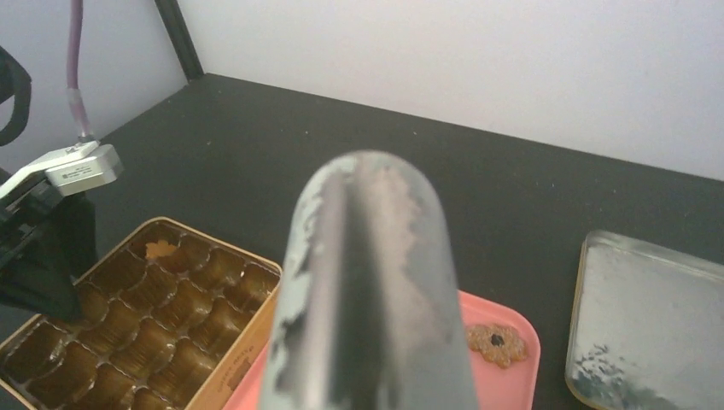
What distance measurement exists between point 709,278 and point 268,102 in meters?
0.654

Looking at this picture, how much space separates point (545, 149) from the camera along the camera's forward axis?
52.5 cm

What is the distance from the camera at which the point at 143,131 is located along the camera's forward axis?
63.3cm

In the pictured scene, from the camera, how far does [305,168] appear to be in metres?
0.528

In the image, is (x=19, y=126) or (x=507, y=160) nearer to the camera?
(x=19, y=126)

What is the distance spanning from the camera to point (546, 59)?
0.485m

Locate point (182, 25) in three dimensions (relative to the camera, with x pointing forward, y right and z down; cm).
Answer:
(73.9, -35.4, -36.5)

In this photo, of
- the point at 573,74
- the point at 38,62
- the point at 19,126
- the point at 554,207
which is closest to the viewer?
the point at 19,126

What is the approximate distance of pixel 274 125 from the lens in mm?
613

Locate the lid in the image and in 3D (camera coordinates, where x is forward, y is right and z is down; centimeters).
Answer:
(648,325), at (33.2, 26.4, 10.8)

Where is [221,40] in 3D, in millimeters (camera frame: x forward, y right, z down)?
(728, -270, -328)

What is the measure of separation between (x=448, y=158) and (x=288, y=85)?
37.4cm

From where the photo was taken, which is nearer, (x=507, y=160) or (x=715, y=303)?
(x=715, y=303)

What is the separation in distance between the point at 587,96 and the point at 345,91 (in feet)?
1.254

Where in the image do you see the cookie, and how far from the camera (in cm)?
(160, 249), 38.6 cm

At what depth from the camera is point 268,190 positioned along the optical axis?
50.0cm

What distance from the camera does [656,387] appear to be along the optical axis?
0.968 ft

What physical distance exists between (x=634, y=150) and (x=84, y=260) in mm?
674

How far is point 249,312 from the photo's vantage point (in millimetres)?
348
